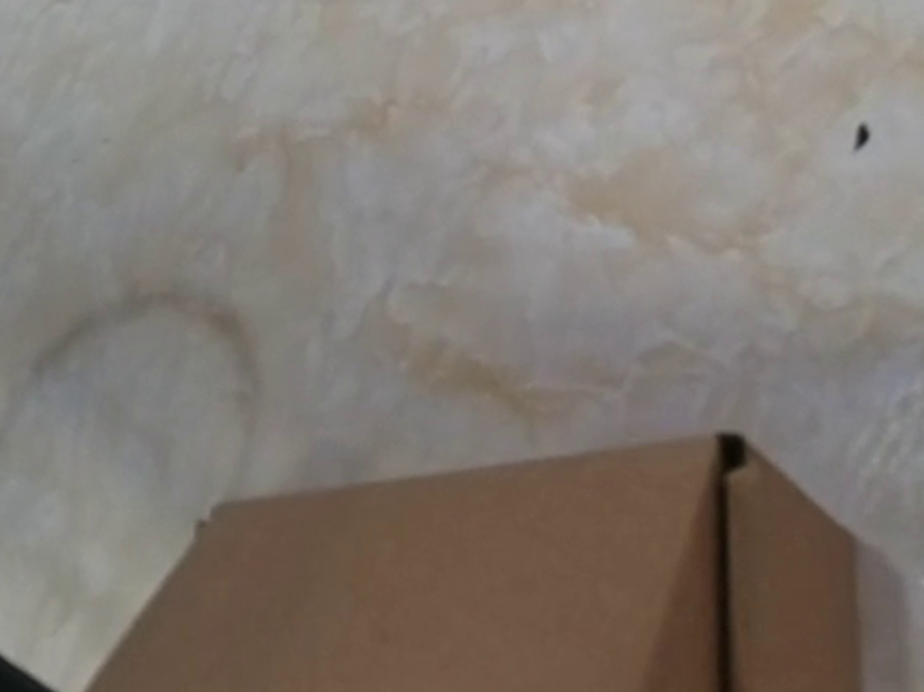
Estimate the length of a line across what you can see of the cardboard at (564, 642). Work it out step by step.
True span: about 12.6 cm
Endpoints: (123, 642), (856, 642)
Span in pixels = 856 - 123 = 733 px
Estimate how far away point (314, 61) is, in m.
0.328
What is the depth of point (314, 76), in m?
0.326
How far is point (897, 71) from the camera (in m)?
0.232
